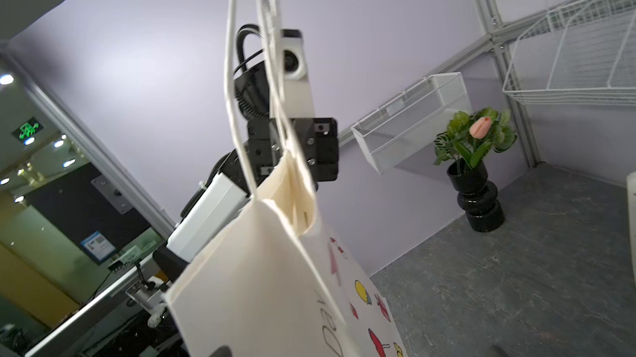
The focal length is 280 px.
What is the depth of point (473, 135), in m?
0.594
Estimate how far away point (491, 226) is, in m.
0.737
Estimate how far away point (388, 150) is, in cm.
65.2
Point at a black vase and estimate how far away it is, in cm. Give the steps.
Position in the image: (478, 190)
Edge pixels: (466, 166), (490, 230)
Span in the image = sqrt((490 - 466)^2 + (230 - 166)^2) = 68 px
True span ≈ 18.4 cm
Depth = focal length * true span / span in the image = 280 * 18.4 / 68 = 75.8 cm
